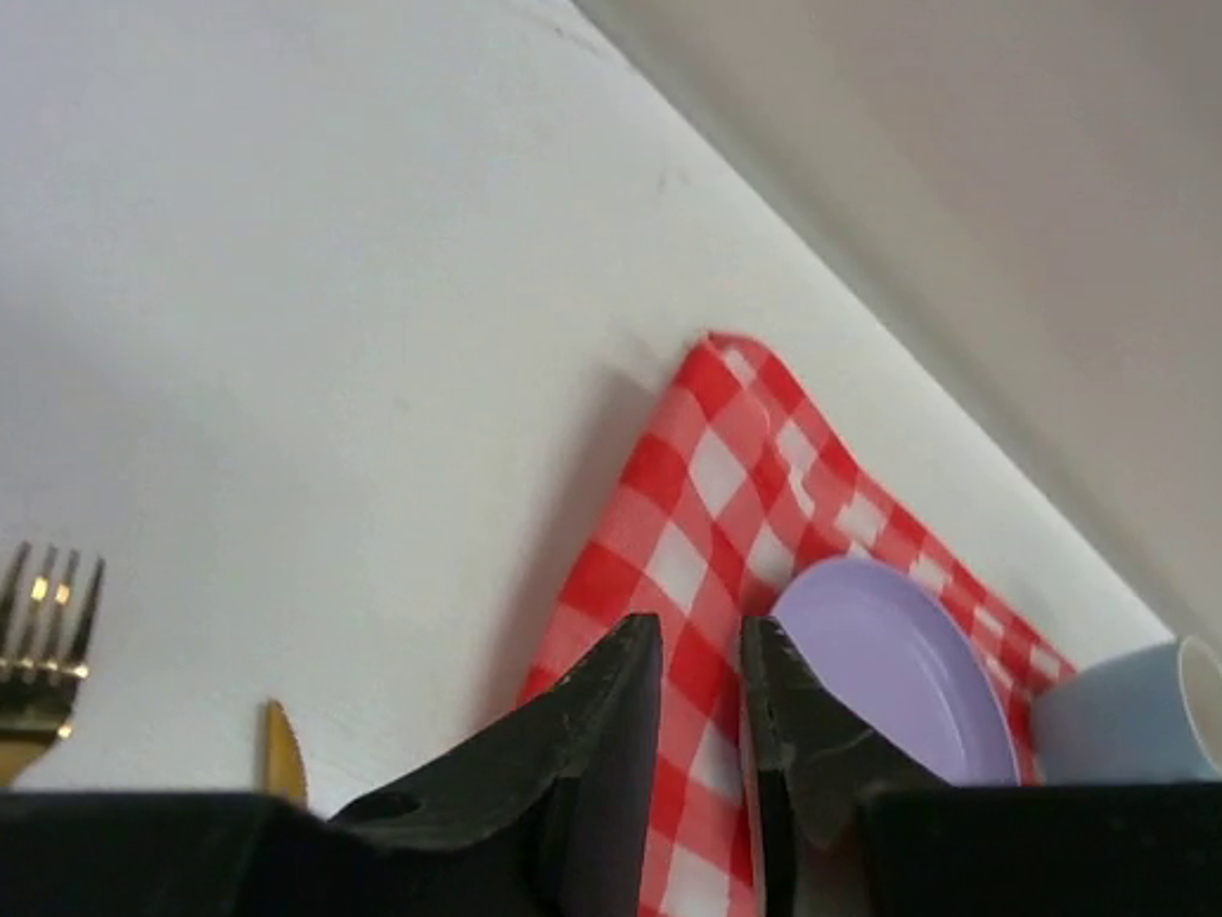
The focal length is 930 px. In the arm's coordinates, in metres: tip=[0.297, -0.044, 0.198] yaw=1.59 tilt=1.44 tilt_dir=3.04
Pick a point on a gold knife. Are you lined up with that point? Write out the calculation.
Gold knife: at (283, 757)
Spot straight below the gripper: (302, 825)
Error right in the image ≈ -0.011 m
Error up in the image ≈ 0.019 m
Image right, in the arm's axes = (cos(yaw), sin(yaw)) = (cos(1.59), sin(1.59)) = (-0.019, 1.000)
Image up, in the arm's axes = (-sin(yaw), cos(yaw)) = (-1.000, -0.019)
Move = error right * image right + error up * image up = -0.011 * (-0.019, 1.000) + 0.019 * (-1.000, -0.019) = (-0.019, -0.011) m
Target = tip + move = (0.297, -0.044) + (-0.019, -0.011) = (0.278, -0.055) m
Length of the move = sqrt((-0.019)^2 + (-0.011)^2) = 0.022 m
Lined up (within 0.02 m)? 0.022 >= 0.02, so no
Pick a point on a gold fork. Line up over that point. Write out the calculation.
Gold fork: at (36, 676)
Spot straight below the gripper: (302, 825)
Error right in the image ≈ -0.076 m
Error up in the image ≈ 0.028 m
Image right, in the arm's axes = (cos(yaw), sin(yaw)) = (cos(1.59), sin(1.59)) = (-0.019, 1.000)
Image up, in the arm's axes = (-sin(yaw), cos(yaw)) = (-1.000, -0.019)
Move = error right * image right + error up * image up = -0.076 * (-0.019, 1.000) + 0.028 * (-1.000, -0.019) = (-0.027, -0.077) m
Target = tip + move = (0.297, -0.044) + (-0.027, -0.077) = (0.270, -0.121) m
Length of the move = sqrt((-0.027)^2 + (-0.077)^2) = 0.082 m
Lined up to begin with (within 0.02 m)? 0.082 >= 0.02, so no
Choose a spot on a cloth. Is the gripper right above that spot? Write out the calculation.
Cloth: at (740, 491)
Spot straight below the gripper: (302, 825)
Error right in the image ≈ 0.148 m
Error up in the image ≈ 0.162 m
Image right, in the arm's axes = (cos(yaw), sin(yaw)) = (cos(1.59), sin(1.59)) = (-0.019, 1.000)
Image up, in the arm's axes = (-sin(yaw), cos(yaw)) = (-1.000, -0.019)
Move = error right * image right + error up * image up = 0.148 * (-0.019, 1.000) + 0.162 * (-1.000, -0.019) = (-0.165, 0.145) m
Target = tip + move = (0.297, -0.044) + (-0.165, 0.145) = (0.132, 0.101) m
Length of the move = sqrt((-0.165)^2 + 0.145^2) = 0.220 m
Lined up (within 0.02 m)? 0.220 >= 0.02, so no
